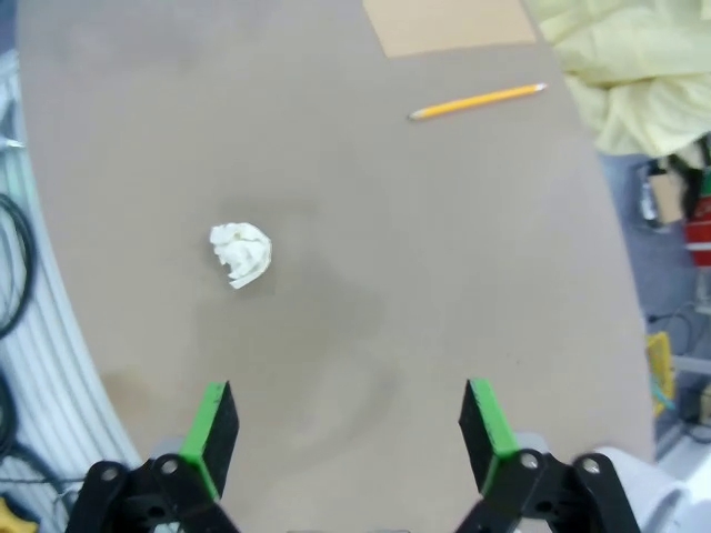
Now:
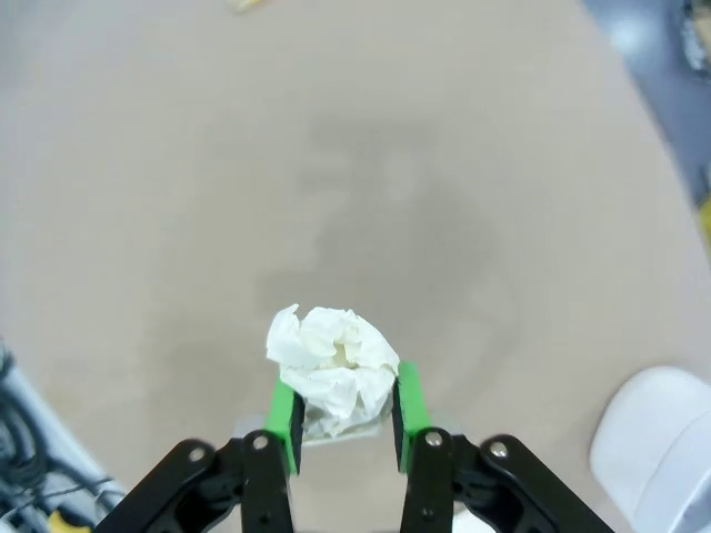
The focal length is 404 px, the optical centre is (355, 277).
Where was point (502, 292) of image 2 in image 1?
[527, 366]
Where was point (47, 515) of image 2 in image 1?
out of view
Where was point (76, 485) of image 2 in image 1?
[36, 478]
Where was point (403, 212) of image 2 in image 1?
[486, 300]
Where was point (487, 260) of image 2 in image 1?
[524, 343]
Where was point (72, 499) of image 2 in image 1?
[24, 490]
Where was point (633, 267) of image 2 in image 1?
[603, 365]
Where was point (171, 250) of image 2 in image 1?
[315, 280]
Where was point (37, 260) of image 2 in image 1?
[157, 243]
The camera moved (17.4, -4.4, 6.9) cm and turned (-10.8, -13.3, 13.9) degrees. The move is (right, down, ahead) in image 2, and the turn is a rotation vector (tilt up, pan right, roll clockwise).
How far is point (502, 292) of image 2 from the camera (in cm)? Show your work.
Match in image 1: (527, 366)
Lens distortion: too large to triangulate
Depth by eye: about 28.3 cm
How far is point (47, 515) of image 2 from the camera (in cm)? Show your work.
Match in image 1: out of view, so can't triangulate
Depth by eye: about 49.0 cm
